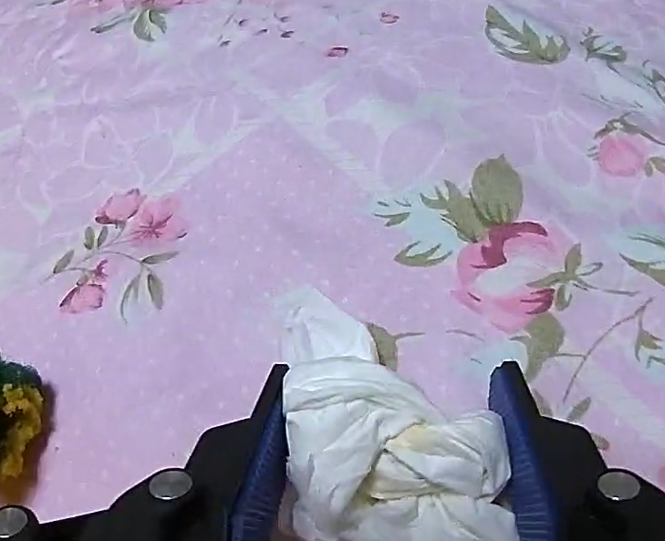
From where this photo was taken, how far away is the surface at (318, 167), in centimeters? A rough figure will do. The depth is 17cm.
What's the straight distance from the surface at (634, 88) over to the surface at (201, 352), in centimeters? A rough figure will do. Close to 17cm.
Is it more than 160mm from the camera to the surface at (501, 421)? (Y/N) N.
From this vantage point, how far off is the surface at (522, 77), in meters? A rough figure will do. It's roughly 0.18m from the lens.
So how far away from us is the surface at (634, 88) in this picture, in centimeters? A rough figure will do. The depth is 17cm.
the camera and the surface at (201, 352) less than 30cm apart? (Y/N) Y.
